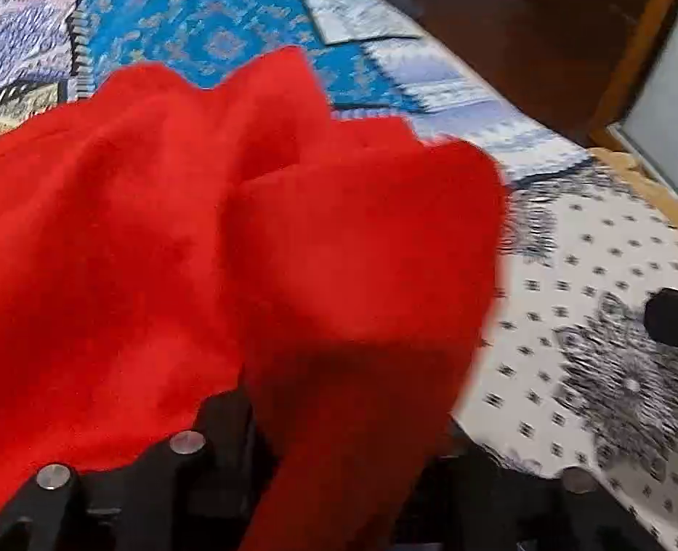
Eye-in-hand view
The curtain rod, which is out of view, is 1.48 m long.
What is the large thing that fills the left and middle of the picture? A piece of red cloth
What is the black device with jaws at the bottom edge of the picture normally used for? It is normally used for gripping and picking things up.
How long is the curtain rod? 1.48 m
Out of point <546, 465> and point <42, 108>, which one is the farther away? Point <42, 108> is further away.
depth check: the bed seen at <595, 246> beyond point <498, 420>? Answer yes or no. Yes
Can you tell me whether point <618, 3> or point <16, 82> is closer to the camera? Point <16, 82> is the nearer one.
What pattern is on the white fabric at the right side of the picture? It has small dark marks scattered across it and larger dark flower-like designs.
